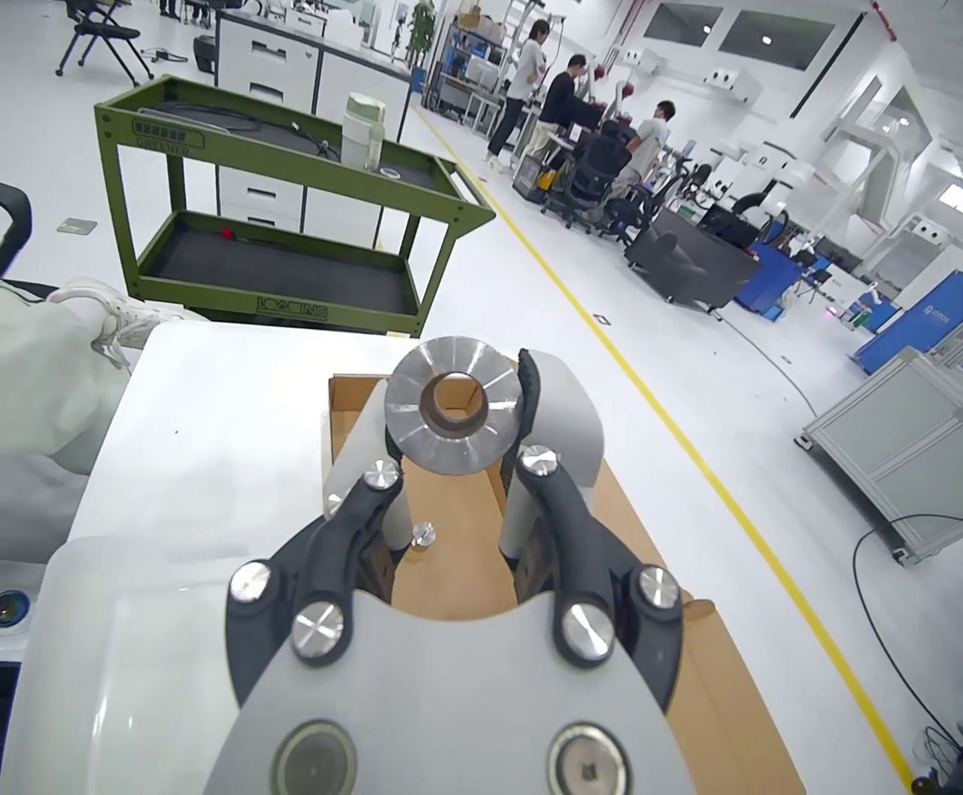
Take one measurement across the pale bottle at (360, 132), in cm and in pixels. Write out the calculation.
Real size ≈ 8.4 cm
Edges: (342, 129), (383, 136)
Size in the image = √((383 - 342)² + (136 - 129)²) = 42 px
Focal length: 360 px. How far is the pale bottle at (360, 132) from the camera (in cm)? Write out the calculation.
Depth = focal length · real size / size in the image = 360 · 8.4 / 42 = 72.0 cm
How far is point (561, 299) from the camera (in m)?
2.50
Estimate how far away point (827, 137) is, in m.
5.36
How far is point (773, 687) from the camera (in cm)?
106.7
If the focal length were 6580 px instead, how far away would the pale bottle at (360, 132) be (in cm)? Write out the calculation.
Depth = focal length · real size / size in the image = 6580 · 8.4 / 42 = 1316.0 cm
